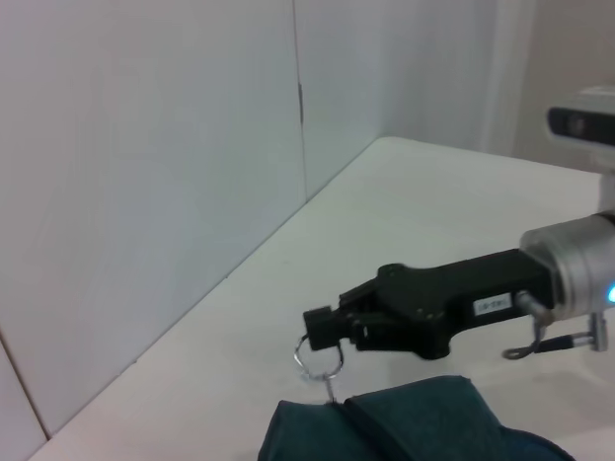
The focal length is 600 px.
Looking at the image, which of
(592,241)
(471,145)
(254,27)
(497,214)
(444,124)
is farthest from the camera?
(471,145)

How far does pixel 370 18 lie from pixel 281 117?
0.20 metres

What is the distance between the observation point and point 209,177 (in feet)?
1.74

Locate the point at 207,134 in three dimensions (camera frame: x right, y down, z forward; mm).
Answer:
(-85, -81, 511)

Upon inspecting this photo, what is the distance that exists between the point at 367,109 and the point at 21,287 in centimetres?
50.2

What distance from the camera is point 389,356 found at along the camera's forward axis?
0.50 meters

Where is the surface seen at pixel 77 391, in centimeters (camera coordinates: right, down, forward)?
(-17.7, 12.4, 46.5)

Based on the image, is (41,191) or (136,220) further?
(136,220)

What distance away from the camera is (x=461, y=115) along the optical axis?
1126mm

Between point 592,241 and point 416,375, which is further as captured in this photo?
point 416,375

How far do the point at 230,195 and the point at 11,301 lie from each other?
0.744 feet

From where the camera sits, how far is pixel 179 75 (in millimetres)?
462

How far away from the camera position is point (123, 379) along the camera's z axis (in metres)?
0.50

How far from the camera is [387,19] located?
74.6 centimetres

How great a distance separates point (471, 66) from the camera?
3.589 ft

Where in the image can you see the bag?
(418, 429)

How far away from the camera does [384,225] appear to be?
664mm

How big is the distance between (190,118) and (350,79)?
282 millimetres
